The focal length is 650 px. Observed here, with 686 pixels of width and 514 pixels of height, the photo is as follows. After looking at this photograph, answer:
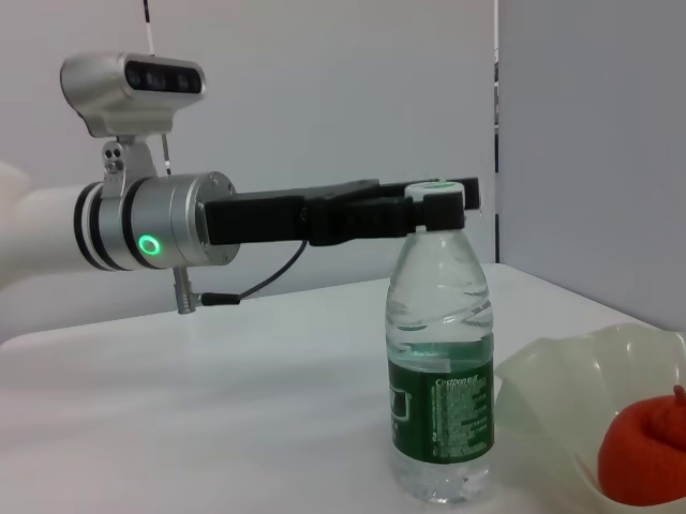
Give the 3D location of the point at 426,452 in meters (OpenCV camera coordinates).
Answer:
(0.041, 0.105, 0.351)

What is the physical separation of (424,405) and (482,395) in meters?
0.032

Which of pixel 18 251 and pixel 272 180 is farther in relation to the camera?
pixel 272 180

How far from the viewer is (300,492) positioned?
0.382 meters

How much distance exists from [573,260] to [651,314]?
11.4cm

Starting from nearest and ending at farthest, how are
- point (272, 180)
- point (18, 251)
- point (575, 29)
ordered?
1. point (18, 251)
2. point (575, 29)
3. point (272, 180)

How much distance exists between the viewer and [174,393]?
52.6 centimetres

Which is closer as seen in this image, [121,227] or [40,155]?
[121,227]

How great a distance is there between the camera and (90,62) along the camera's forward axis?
0.348m

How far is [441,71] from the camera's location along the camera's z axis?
776 mm

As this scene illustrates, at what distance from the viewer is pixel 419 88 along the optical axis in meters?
0.776

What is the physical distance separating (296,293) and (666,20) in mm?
464

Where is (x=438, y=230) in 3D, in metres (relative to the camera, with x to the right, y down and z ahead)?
(0.046, -0.014, 0.338)

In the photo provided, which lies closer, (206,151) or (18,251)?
(18,251)

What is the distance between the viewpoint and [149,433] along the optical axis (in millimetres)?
464

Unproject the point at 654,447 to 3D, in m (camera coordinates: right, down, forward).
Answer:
(0.151, 0.094, 0.324)

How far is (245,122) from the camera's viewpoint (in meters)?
0.737

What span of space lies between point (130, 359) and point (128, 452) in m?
0.175

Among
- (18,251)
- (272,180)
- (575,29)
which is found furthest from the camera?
(272,180)

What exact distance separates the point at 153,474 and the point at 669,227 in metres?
0.465

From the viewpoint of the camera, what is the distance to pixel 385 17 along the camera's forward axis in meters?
0.747

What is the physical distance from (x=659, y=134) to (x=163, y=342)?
0.497 m

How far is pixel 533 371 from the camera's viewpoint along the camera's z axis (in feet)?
1.364
